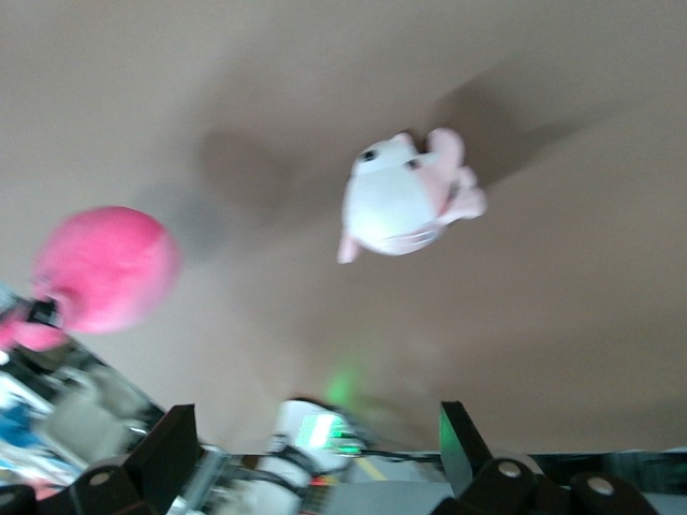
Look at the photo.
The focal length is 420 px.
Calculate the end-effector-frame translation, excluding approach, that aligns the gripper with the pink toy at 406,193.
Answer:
0.068 m to the right, 0.094 m up.
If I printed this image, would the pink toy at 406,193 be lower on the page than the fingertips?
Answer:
No.
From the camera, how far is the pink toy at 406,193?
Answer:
0.383 m.
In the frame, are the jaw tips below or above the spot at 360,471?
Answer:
Above.
